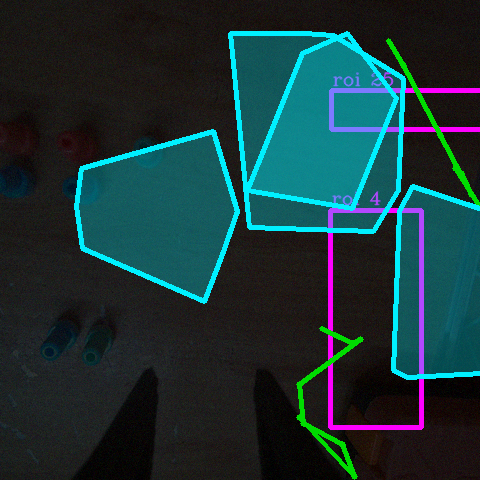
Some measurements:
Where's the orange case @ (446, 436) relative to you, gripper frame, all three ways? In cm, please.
The three-part move needed to put the fingertips on the orange case @ (446, 436) is 23.0cm right, 19.1cm down and 9.0cm forward.
